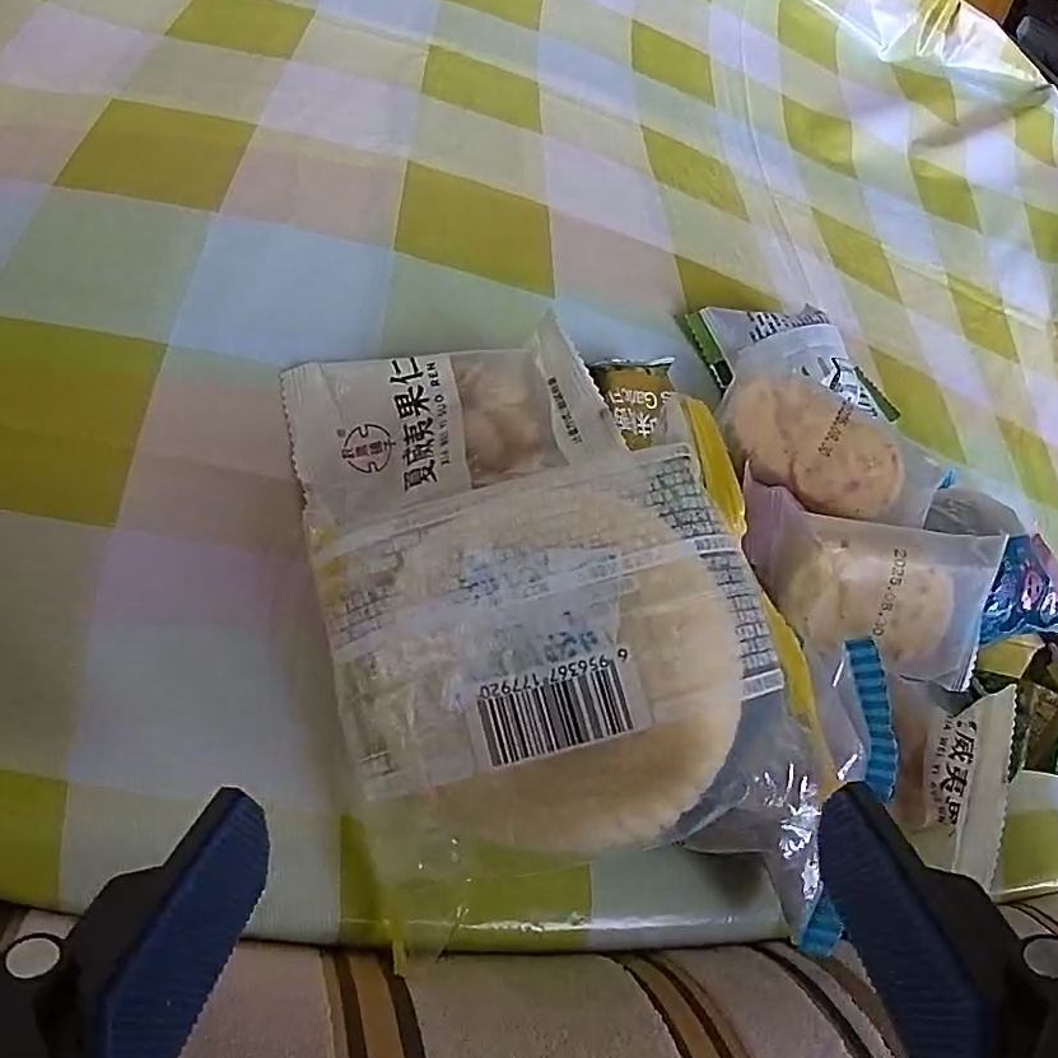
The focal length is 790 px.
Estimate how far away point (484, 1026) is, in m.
0.129
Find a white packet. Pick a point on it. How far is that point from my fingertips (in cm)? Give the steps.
Where the fingertips would meet: pixel (543, 795), depth ≈ 13.1 cm
White packet: pixel (388, 434), depth ≈ 18.7 cm
Forward = object depth − fingertip depth = 18.7 − 13.1 = 5.6 cm
Right of the fingertips ≈ -3.8 cm
Down from the fingertips ≈ -7.3 cm
Distance = √(forward² + right² + down²) = √(5.6² + (-3.8)² + (-7.3)²) = 10.0 cm
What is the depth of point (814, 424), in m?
0.230
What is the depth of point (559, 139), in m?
0.299
